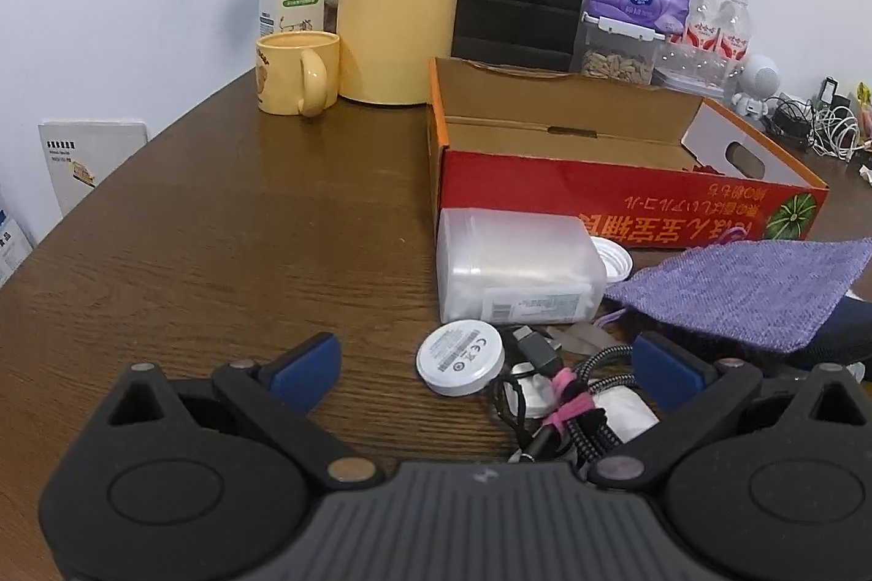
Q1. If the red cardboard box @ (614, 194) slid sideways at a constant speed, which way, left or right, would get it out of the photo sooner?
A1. Right.

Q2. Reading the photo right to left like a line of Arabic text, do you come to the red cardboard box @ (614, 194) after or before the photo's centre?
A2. Before.

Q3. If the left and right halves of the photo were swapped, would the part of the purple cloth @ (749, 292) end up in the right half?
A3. No.

